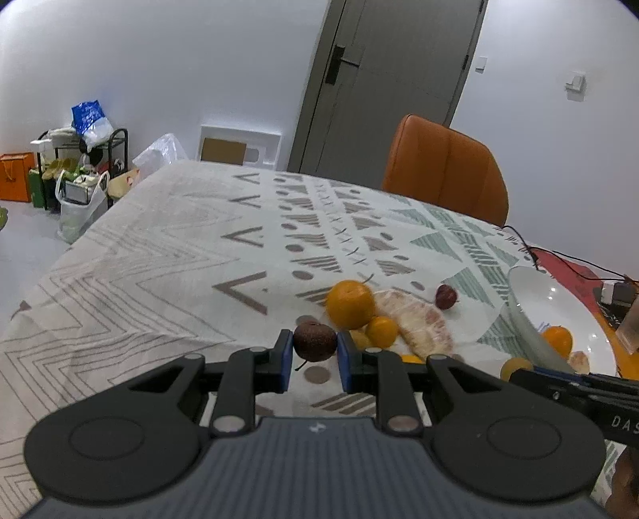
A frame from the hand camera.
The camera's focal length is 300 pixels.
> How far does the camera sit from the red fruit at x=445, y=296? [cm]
I'd say 27.9 cm.
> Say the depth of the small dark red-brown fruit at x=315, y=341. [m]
Around 0.133 m.
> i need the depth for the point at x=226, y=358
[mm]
Maybe 182 mm.
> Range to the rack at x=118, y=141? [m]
I'd estimate 1.320 m.
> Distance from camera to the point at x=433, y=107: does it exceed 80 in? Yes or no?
No.
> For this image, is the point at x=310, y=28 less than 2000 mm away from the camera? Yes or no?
Yes.
